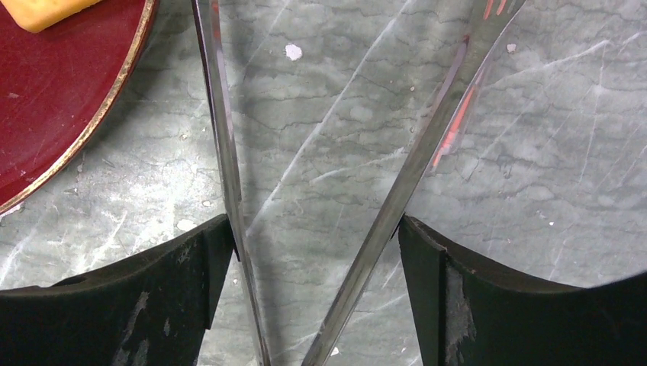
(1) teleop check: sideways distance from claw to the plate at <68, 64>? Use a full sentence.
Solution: The lateral move that lines the hand up with the plate at <68, 64> is 9.9 centimeters left.
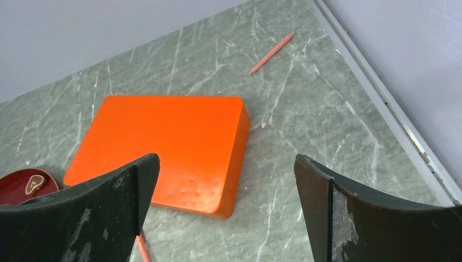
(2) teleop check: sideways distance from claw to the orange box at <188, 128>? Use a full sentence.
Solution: The lateral move that lines the hand up with the orange box at <188, 128> is 7.8 centimeters left.
